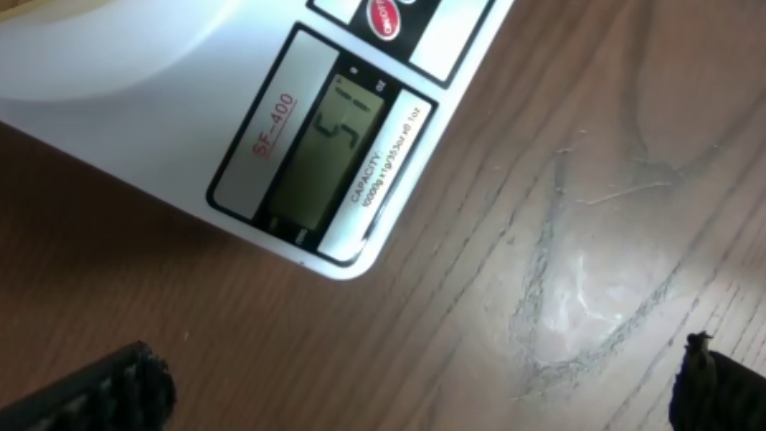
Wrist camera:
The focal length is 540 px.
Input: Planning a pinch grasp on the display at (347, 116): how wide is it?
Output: 20 mm
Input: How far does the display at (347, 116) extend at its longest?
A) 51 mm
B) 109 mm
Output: A
